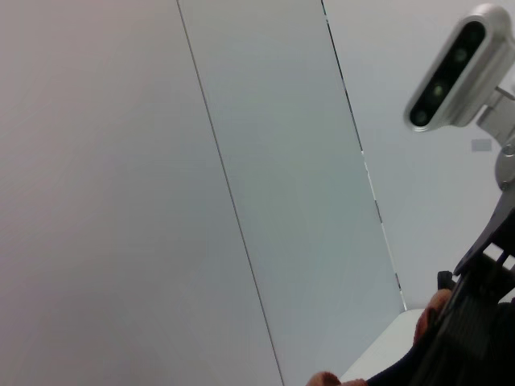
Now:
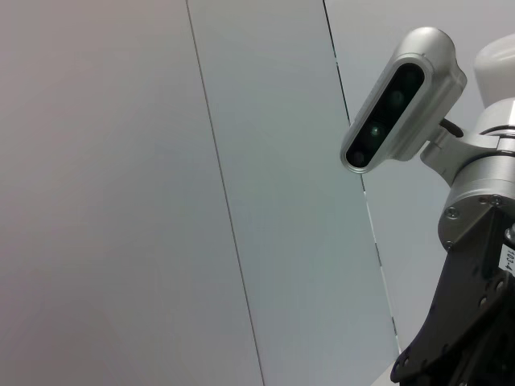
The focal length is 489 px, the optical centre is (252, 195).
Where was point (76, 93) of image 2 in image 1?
[63, 71]
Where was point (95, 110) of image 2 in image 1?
[83, 87]
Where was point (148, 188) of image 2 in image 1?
[144, 162]
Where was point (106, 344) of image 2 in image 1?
[116, 317]
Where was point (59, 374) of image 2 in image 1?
[73, 348]
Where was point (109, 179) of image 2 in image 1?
[104, 156]
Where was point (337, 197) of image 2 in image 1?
[334, 158]
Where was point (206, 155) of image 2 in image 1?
[199, 125]
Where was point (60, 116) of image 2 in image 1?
[49, 95]
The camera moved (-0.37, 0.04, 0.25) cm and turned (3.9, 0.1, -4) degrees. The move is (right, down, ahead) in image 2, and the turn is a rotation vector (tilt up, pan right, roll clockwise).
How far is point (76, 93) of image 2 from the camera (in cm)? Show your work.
Match in image 1: (63, 71)
Lens distortion: small
Corrected for the turn = (63, 71) rotated by (-3.9, -0.1, 4) degrees = (73, 93)
Parallax in x = 73 - 76 = -3 px, too small to triangulate
Depth: about 46.7 cm
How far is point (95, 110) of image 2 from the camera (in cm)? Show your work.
Match in image 1: (83, 87)
Lens distortion: small
Corrected for the turn = (83, 87) rotated by (-3.9, -0.1, 4) degrees = (91, 110)
Parallax in x = 91 - 95 = -4 px, too small to triangulate
Depth: about 48.0 cm
